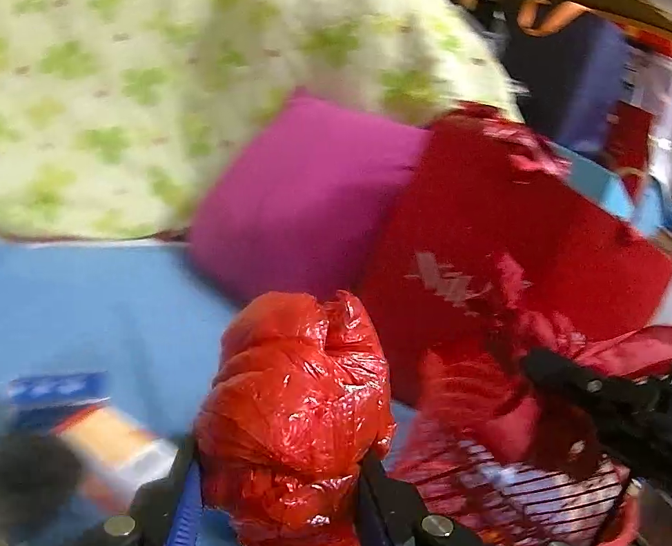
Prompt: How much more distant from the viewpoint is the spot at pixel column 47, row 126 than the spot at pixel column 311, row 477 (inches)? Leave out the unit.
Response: 23

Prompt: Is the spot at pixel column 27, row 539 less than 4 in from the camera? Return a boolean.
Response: false

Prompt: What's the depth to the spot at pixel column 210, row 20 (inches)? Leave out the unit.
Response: 33

